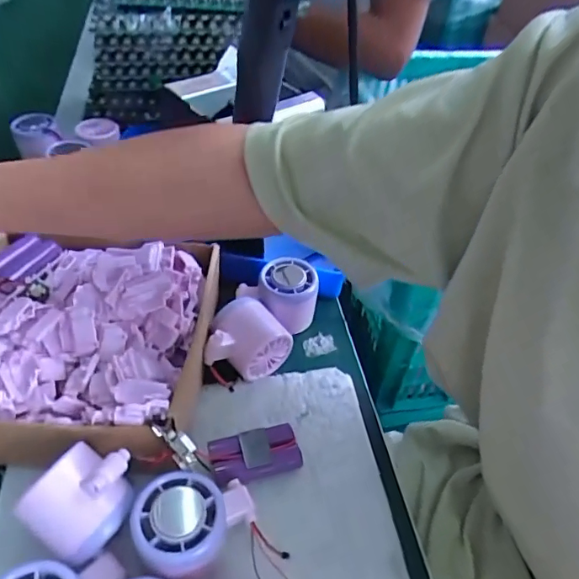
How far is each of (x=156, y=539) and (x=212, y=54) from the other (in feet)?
1.812

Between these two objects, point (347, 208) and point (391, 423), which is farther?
point (391, 423)

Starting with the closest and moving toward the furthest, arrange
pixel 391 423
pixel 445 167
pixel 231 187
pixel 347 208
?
pixel 445 167 < pixel 347 208 < pixel 231 187 < pixel 391 423

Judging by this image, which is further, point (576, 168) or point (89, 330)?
point (89, 330)

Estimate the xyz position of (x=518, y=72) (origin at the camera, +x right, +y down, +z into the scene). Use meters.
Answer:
(0.109, -0.103, 0.236)

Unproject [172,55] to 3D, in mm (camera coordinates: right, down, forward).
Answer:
(-144, -288, 609)

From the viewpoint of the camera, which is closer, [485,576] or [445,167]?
[445,167]

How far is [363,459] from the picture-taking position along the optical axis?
0.389m

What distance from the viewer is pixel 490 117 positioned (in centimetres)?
24.4

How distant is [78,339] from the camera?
0.381 meters

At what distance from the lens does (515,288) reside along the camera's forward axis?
26.0 centimetres

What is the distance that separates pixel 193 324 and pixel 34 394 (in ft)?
0.398

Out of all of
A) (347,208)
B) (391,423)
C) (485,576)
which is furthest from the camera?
(391,423)

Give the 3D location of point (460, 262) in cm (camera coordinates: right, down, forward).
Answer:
(9.9, -1.5, 28.8)

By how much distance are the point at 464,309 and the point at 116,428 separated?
0.236m

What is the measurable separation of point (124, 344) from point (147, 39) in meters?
0.403

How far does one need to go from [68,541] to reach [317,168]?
0.872ft

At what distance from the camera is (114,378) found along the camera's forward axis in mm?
355

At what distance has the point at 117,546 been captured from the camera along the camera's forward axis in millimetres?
308

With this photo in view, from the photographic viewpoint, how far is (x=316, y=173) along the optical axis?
0.996 ft

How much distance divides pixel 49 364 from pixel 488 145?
13.18 inches

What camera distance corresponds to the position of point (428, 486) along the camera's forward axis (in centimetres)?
48.1

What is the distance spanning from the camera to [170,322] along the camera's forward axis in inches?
14.90
